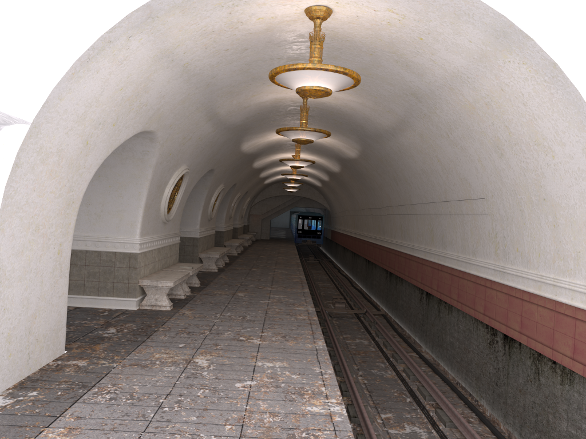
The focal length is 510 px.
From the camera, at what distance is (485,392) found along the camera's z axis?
7.77 meters

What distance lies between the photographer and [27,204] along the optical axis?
4.77m

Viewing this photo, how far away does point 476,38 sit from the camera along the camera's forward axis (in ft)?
16.3

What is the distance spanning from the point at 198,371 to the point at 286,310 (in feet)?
12.9

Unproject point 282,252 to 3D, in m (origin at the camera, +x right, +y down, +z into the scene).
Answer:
(-0.47, 1.56, 23.63)

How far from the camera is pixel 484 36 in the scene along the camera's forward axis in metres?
4.85

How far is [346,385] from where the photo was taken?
324 inches

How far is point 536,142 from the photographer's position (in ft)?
18.0

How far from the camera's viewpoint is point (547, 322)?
5.89m

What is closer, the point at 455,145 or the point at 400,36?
the point at 400,36

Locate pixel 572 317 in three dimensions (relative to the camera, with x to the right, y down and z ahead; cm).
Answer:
(297, 104, 539)

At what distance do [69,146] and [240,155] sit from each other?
9.59m

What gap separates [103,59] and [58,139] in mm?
903

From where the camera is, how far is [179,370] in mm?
5534

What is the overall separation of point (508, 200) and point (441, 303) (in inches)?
154

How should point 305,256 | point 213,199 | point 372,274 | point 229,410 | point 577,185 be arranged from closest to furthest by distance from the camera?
point 229,410 → point 577,185 → point 213,199 → point 372,274 → point 305,256

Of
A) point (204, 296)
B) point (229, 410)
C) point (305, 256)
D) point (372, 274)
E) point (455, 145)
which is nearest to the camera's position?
point (229, 410)

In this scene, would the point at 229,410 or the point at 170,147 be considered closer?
the point at 229,410

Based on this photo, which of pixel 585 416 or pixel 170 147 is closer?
pixel 585 416

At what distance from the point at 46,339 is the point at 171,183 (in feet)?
15.6

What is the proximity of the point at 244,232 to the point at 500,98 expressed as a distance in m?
27.7

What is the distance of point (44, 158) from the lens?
4.82m

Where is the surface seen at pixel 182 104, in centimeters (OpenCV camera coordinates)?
(-160, -166, 731)
